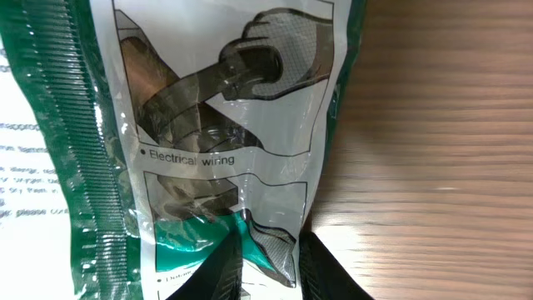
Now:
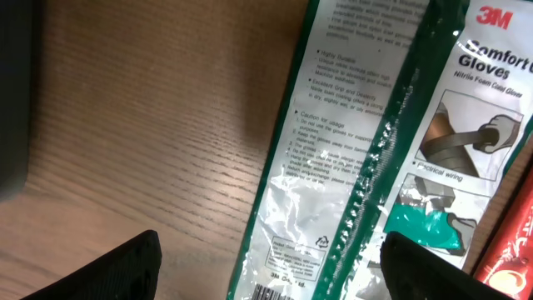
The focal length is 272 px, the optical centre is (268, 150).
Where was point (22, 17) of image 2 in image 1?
out of view
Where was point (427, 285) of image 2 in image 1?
on the gripper
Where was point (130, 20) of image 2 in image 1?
out of view
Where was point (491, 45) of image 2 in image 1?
out of view
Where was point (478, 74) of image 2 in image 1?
out of view
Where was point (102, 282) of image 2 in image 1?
on the gripper
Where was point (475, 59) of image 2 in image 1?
out of view
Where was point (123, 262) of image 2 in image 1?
on the gripper
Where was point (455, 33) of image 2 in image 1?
out of view
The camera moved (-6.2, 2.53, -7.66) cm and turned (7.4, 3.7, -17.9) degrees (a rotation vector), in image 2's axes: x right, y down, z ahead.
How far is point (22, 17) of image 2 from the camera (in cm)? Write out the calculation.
Same point in image 1: out of view, so can't triangulate
Estimated depth: about 15.3 cm
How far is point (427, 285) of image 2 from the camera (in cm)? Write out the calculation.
Same point in image 1: it moves with the camera, so can't triangulate
Estimated depth: about 6.8 cm
